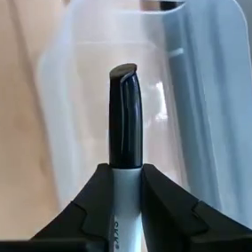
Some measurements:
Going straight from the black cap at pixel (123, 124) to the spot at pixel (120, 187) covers 21 mm.
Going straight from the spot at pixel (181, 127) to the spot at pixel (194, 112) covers 20 mm.
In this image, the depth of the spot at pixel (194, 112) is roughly 294 mm.
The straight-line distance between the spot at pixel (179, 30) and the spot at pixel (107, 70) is 93 mm.
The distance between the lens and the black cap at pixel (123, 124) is 99 mm.
